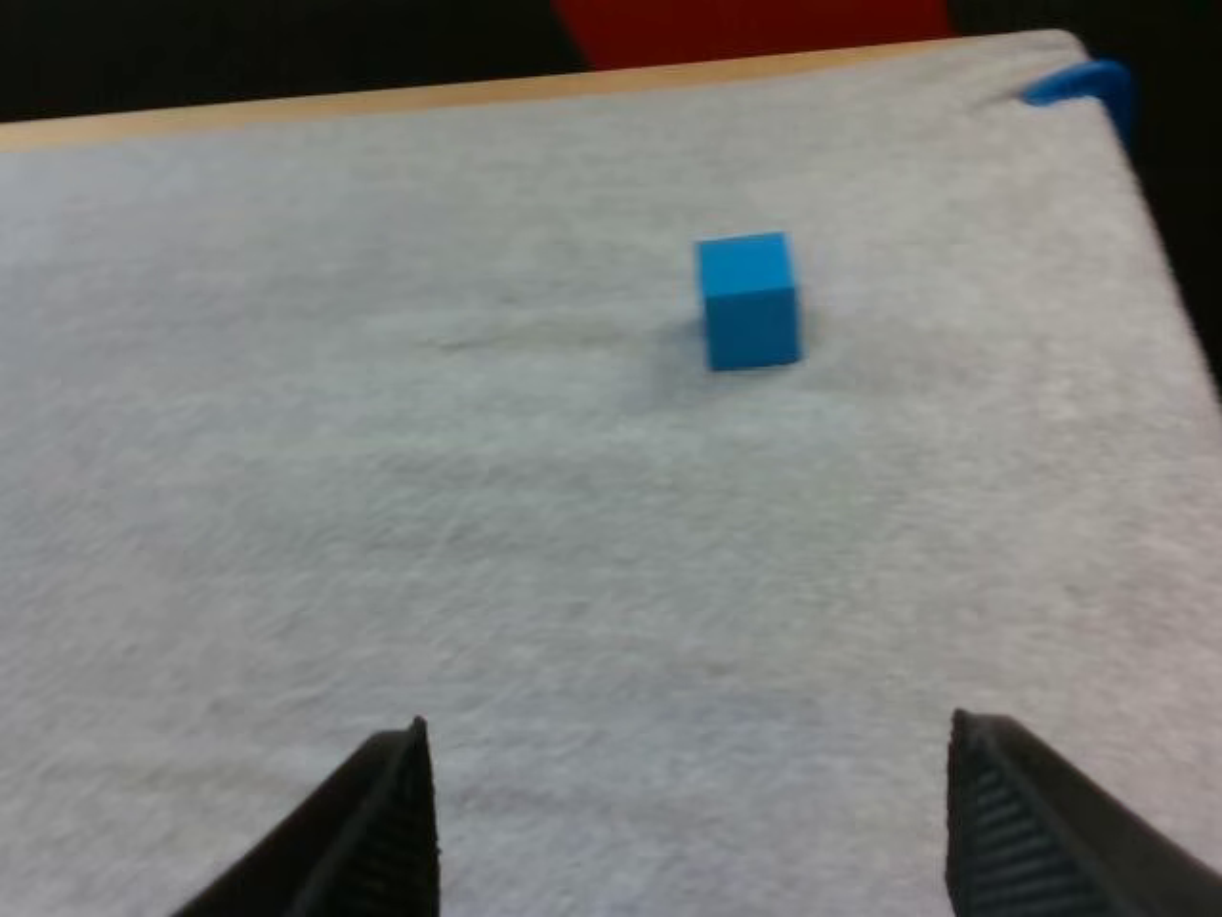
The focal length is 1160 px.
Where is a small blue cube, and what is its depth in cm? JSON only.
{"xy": [749, 291], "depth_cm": 47.3}
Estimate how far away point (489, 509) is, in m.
0.461
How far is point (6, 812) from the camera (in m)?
0.392
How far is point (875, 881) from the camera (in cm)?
33.5
